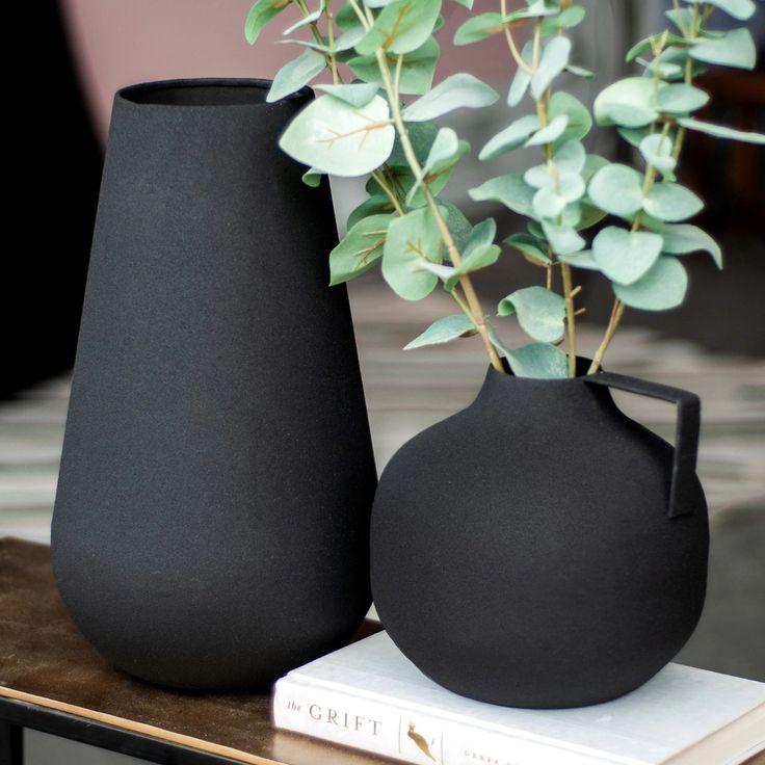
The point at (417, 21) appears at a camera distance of 92 centimeters.
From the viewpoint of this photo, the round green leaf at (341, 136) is 92 centimeters away.
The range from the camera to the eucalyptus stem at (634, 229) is 90 centimeters.
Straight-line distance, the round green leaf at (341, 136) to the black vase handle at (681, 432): 20 centimeters.
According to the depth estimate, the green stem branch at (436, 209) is 92 centimeters from the camera.
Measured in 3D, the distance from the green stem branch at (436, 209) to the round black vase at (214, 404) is 15 centimeters.
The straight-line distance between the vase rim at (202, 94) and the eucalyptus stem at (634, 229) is 27 centimeters.
